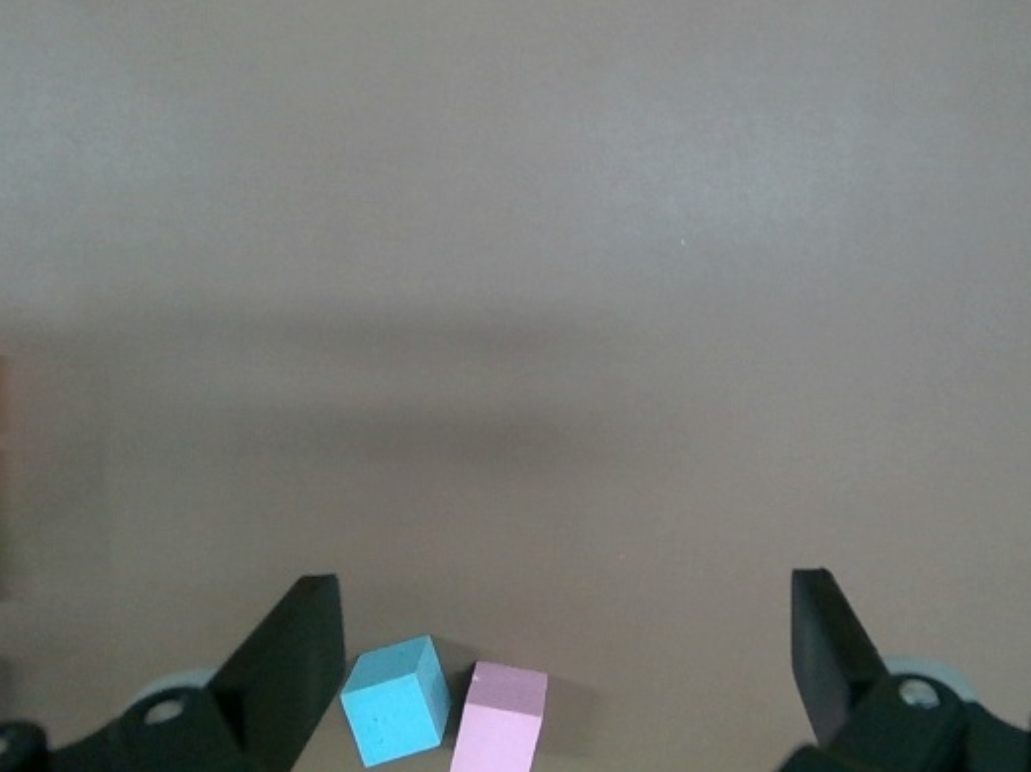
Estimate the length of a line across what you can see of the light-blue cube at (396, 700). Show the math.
Actual size ≈ 7.6 cm
Edge pixels: (345, 716), (446, 686)
Size in the image = √((446 - 345)² + (716 - 686)²) = 105 px
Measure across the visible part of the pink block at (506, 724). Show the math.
Actual size ≈ 5.8 cm
Edge pixels: (463, 716), (539, 731)
Size in the image = √((539 - 463)² + (731 - 716)²) = 77 px
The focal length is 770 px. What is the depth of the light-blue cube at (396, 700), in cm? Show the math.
Depth = focal length · actual size / size in the image = 770 · 7.6 / 105 = 55.7 cm
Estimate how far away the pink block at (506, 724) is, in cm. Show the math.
Depth = focal length · actual size / size in the image = 770 · 5.8 / 77 = 58.0 cm
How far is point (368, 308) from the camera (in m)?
0.59
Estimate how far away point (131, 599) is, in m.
0.61
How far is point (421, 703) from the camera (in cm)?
56.9
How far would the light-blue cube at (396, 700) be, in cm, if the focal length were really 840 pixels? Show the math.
Depth = focal length · actual size / size in the image = 840 · 7.6 / 105 = 60.8 cm
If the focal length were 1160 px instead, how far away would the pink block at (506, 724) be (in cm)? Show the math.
Depth = focal length · actual size / size in the image = 1160 · 5.8 / 77 = 87.4 cm
